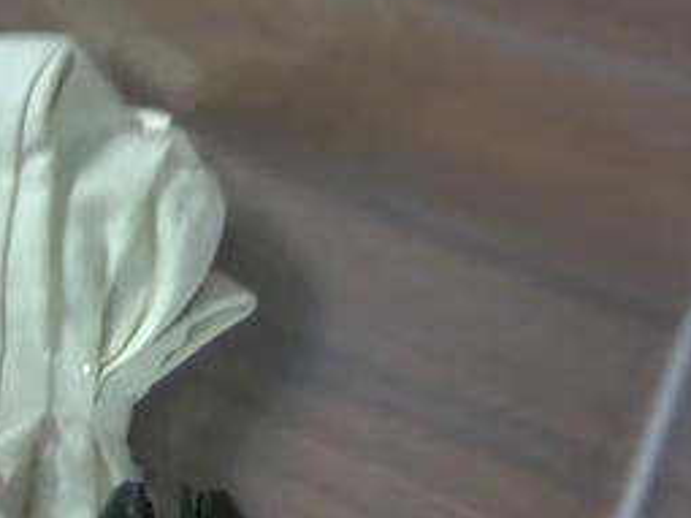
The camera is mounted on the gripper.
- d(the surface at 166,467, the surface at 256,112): 10.1 cm
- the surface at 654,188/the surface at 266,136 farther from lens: The surface at 266,136
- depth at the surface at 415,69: 19.7 cm
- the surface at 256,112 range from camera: 24.7 cm
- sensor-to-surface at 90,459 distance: 18.7 cm
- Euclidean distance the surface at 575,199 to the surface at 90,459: 12.9 cm
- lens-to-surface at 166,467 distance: 23.4 cm
